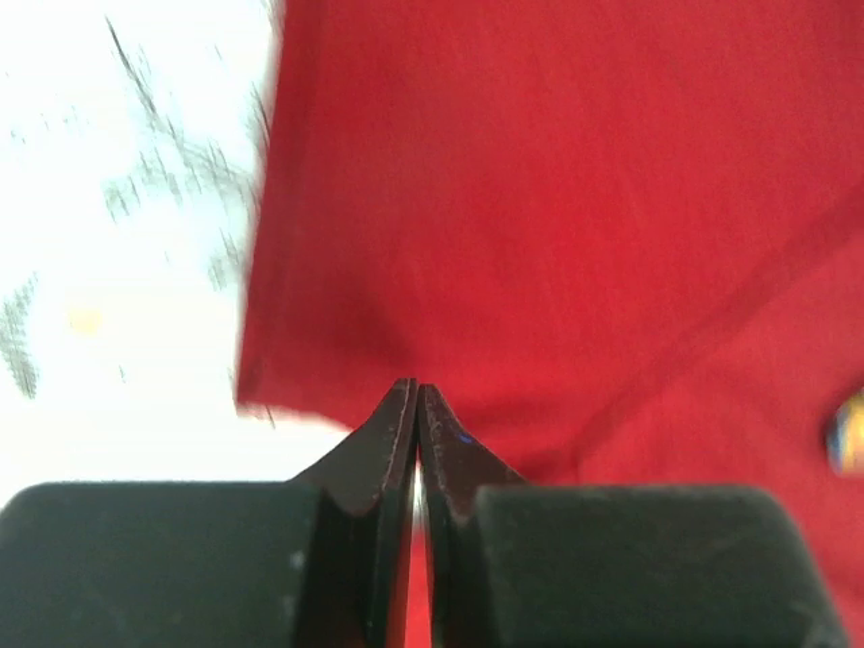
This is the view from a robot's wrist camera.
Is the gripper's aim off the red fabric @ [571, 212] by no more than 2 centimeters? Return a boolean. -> false
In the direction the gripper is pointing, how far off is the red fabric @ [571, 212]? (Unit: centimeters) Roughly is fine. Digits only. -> 4
